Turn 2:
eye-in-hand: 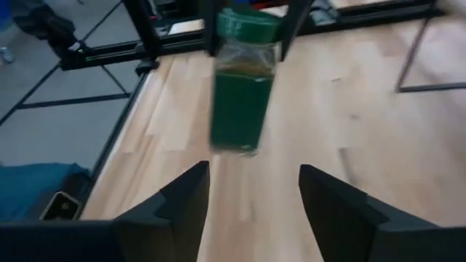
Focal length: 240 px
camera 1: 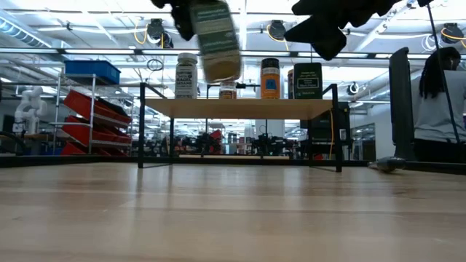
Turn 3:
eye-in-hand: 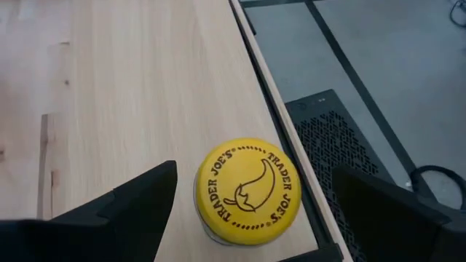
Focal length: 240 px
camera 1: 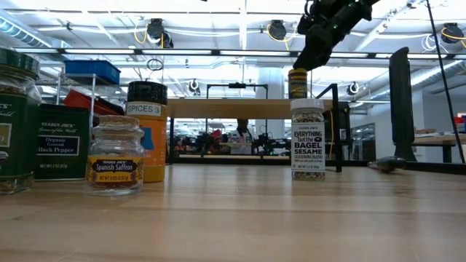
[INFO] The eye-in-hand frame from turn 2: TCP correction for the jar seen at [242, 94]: left: 5 mm / up: 22 mm
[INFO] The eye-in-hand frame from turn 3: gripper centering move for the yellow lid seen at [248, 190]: left: 4 mm / down: 5 mm
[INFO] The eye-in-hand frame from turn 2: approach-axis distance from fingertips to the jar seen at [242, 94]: 68 mm
